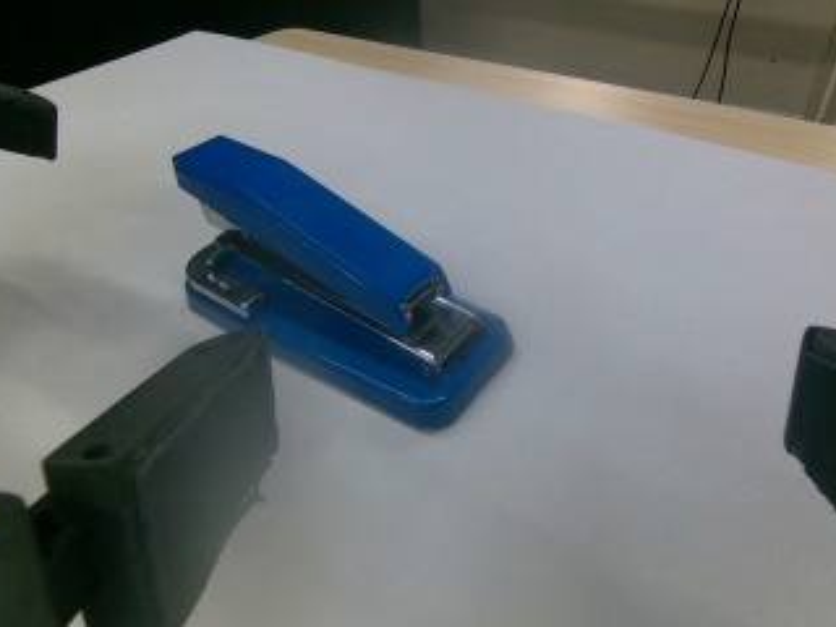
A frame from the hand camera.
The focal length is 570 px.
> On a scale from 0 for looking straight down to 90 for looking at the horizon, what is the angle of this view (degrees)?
48
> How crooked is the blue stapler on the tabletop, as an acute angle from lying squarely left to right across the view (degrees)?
33
